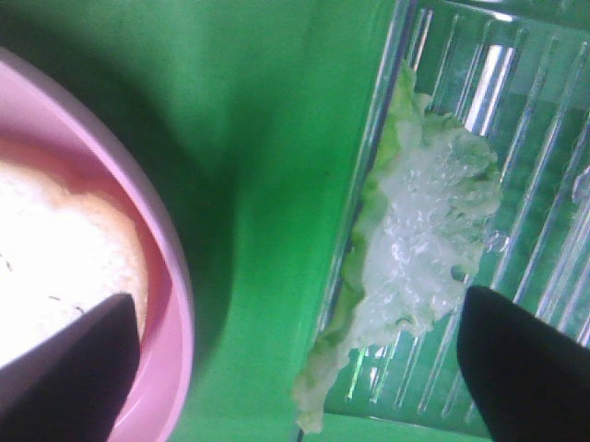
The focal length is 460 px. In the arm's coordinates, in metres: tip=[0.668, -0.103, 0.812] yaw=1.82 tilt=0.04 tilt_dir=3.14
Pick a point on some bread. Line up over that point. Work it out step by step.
Bread: pixel (70, 246)
Spot straight below the gripper: (290, 235)
Error right in the image ≈ -0.072 m
Error up in the image ≈ 0.006 m (measured in the arm's xy plane; from this camera angle, the point appears below the landing spot)
Image right, in the arm's axes = (cos(yaw), sin(yaw)) = (cos(1.82), sin(1.82)) = (-0.247, 0.969)
Image up, in the arm's axes = (-sin(yaw), cos(yaw)) = (-0.969, -0.247)
Move = error right · image right + error up · image up = -0.072 · (-0.247, 0.969) + 0.006 · (-0.969, -0.247) = (0.012, -0.071) m
Target = tip + move = (0.668, -0.103) + (0.012, -0.071) = (0.680, -0.174) m
Distance to move = √(0.012² + (-0.071)²) = 0.072 m
Lined up to begin with (within 0.02 m)? 0.072 ≥ 0.02, so no
